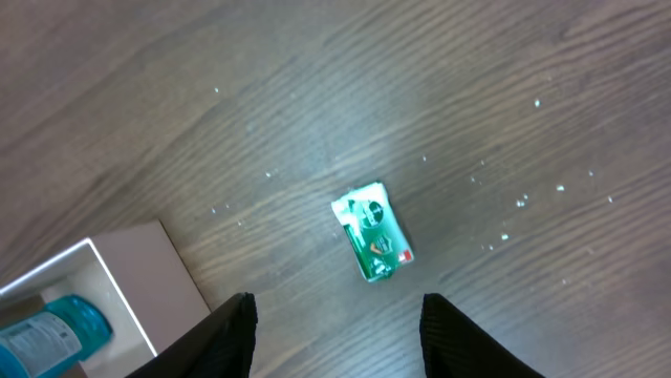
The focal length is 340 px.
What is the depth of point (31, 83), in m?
0.40
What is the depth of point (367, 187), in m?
0.34
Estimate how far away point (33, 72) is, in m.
0.40
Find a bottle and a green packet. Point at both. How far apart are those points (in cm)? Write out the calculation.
Bottle: pixel (52, 340), depth ~ 33.8 cm
Green packet: pixel (362, 209), depth ~ 33.9 cm
Difference in the image plane ~ 33.6 cm
Depth difference = 33.9 - 33.8 = 0.1 cm
Straight-line distance = sqrt(difference in the image plane**2 + depth difference**2) = sqrt(33.6**2 + 0.1**2) = 33.6 cm
